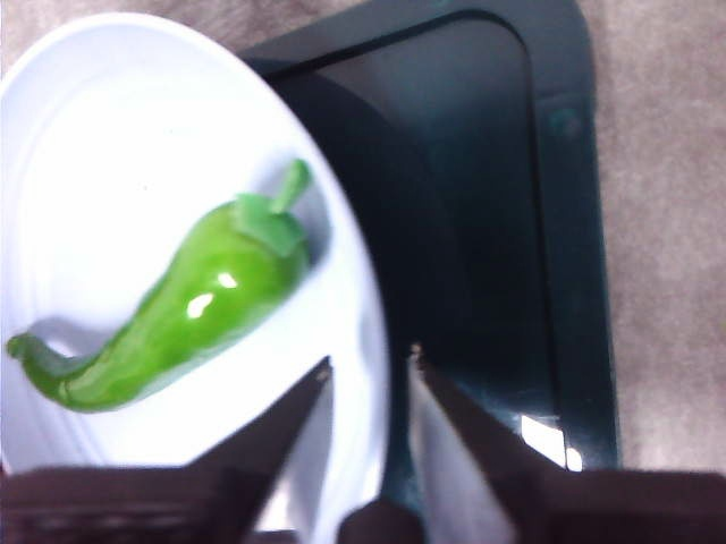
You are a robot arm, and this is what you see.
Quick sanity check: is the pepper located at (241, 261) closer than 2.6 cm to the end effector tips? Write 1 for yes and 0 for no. 0
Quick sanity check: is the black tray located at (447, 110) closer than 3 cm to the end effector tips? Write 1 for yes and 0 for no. 0
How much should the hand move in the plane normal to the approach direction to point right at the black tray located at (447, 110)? 1.8 cm to the right / 6.3 cm up
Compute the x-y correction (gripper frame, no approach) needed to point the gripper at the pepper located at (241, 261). 3.3 cm to the left / 2.9 cm up
